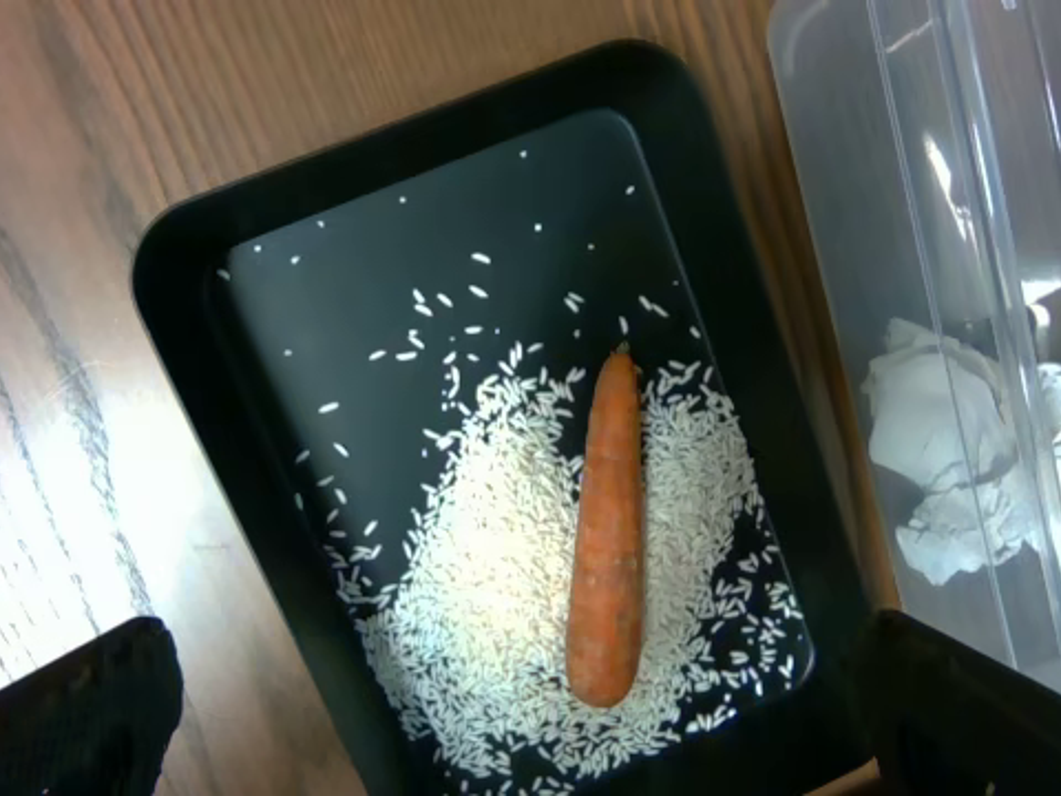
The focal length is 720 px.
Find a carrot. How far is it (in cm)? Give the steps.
Location: (604, 600)
Edges: (598, 706), (627, 354)
Apparent span = √((627 − 598)² + (706 − 354)²) = 353 px
Actual span ≈ 12.9 cm
Distance from the camera = focal length × actual span / apparent span = 720 × 12.9 / 353 = 26.3 cm
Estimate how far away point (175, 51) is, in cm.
24.2
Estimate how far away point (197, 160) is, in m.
0.247
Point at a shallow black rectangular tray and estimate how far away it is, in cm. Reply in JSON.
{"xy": [560, 173], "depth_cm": 26.2}
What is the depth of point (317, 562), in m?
0.263
